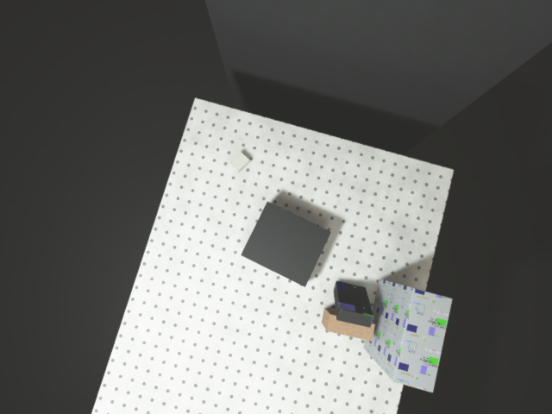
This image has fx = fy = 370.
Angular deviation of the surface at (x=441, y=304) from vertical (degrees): 90
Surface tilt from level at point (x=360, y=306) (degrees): 65
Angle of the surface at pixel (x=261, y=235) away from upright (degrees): 90
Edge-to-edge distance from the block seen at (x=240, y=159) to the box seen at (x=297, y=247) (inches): 4.5
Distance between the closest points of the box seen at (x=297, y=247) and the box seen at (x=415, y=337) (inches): 6.6
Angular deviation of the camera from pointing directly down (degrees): 7
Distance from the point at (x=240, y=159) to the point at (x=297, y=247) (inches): 10.7
